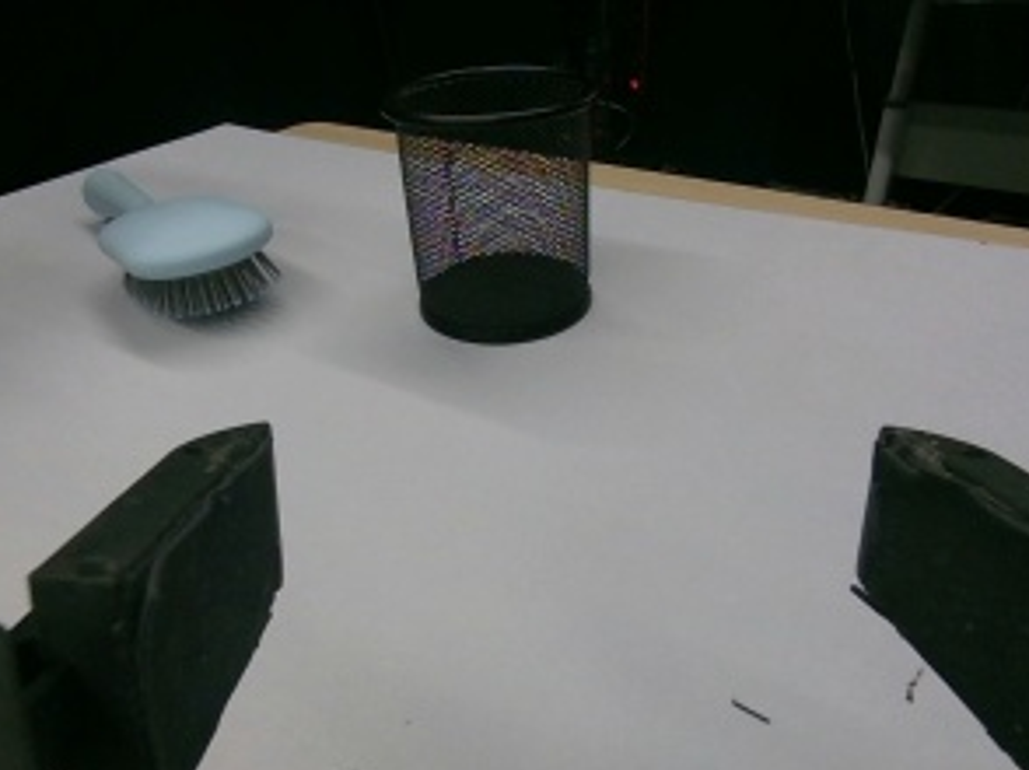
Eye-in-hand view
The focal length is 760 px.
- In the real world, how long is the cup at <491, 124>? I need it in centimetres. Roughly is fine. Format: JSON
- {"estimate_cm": 12}
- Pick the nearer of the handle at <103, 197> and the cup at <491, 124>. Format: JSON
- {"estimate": "cup"}
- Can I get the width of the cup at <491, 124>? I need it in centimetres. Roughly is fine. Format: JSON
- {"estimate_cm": 7}
